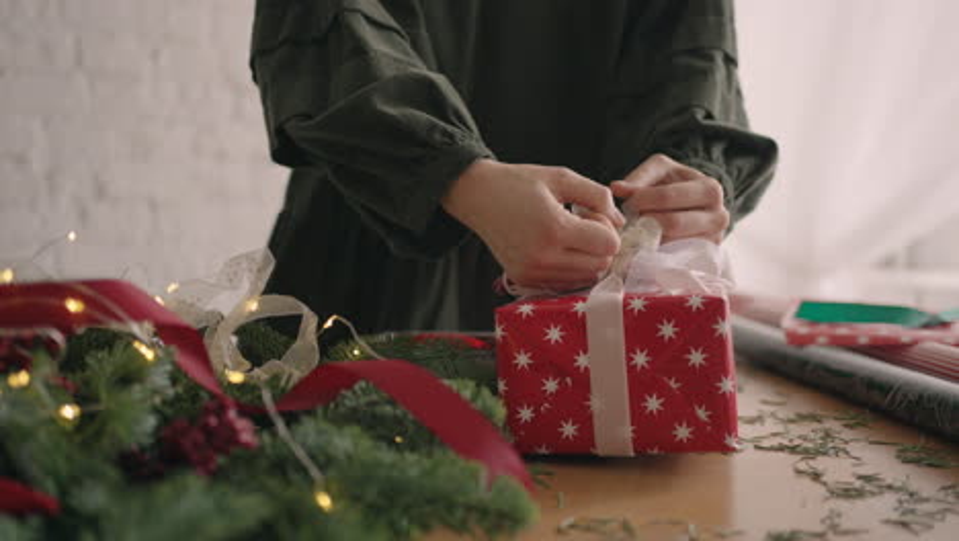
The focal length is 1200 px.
<question>Which is closer to the camera if you compare the spot at pixel (449, 52) and the red gift box at pixel (652, 373)? Use a full sentence.</question>
<answer>Between the spot at pixel (449, 52) and the red gift box at pixel (652, 373), the lens is nearest to the red gift box at pixel (652, 373).</answer>
<question>Find out if the spot at pixel (554, 246) is farther than 200 centimeters from the camera
True or false?</question>
<answer>false</answer>
<question>How long would a straight line from the red gift box at pixel (652, 373) to the spot at pixel (716, 343) be? [centimetres] Roughly is fine. Use a full sentence.</question>
<answer>The straight-line distance between the red gift box at pixel (652, 373) and the spot at pixel (716, 343) is 5 centimeters.</answer>
<question>what is distance of the spot at pixel (716, 343) to the camera
[centimetres] Roughly is fine. Use a full sentence.</question>
<answer>The spot at pixel (716, 343) is at a depth of 78 centimeters.</answer>
<question>The spot at pixel (388, 150) — depth? [centimetres] Roughly is fine. Use a full sentence.</question>
<answer>Seen from the camera, the spot at pixel (388, 150) lies at a depth of 88 centimeters.</answer>
<question>Work out how far the spot at pixel (449, 52) is from the spot at pixel (388, 150). [centimetres] Roughly is fine. Use a full sentence.</question>
<answer>Between the spot at pixel (449, 52) and the spot at pixel (388, 150), the distance is 30 centimeters.</answer>
